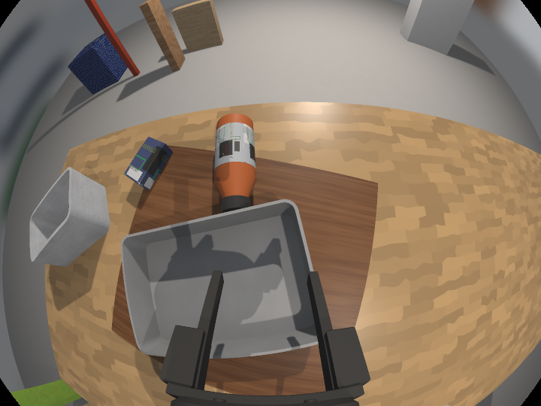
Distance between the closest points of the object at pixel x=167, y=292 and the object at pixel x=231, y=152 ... 4 mm
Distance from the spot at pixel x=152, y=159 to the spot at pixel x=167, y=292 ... 176 mm
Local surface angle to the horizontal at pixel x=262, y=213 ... 90 degrees
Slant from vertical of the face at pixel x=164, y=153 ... 1 degree
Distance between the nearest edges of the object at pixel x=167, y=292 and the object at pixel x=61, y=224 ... 93 mm
